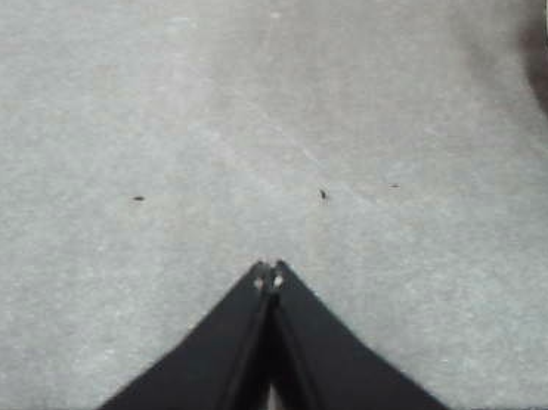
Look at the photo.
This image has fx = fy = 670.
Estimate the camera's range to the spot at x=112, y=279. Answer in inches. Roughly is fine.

9

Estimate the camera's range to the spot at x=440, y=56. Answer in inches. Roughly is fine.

13

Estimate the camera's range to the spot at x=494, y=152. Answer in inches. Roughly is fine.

11

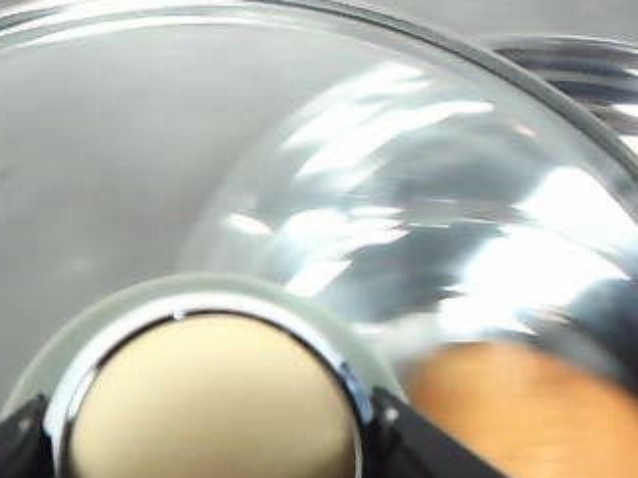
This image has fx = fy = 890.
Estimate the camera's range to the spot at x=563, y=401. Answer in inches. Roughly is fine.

10

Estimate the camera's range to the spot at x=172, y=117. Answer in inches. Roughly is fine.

17

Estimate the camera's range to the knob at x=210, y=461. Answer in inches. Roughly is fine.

4

